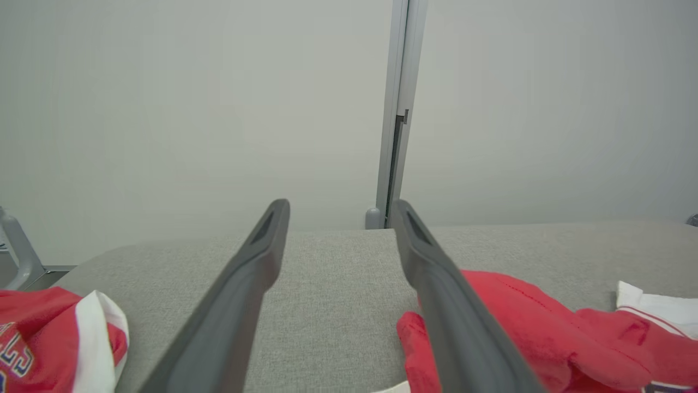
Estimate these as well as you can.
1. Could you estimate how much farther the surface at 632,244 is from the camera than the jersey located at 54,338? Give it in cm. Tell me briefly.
My estimate is 19.7 centimeters.
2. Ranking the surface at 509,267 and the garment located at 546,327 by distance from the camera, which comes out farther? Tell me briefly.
Probably the surface at 509,267.
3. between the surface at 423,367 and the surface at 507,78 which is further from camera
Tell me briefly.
The farther one is the surface at 507,78.
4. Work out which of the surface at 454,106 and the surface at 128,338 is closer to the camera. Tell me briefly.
It looks like the surface at 128,338 is nearer.
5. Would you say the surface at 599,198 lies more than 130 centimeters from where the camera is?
no
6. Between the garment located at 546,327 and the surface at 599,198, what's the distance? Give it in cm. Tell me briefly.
~86.7 centimeters
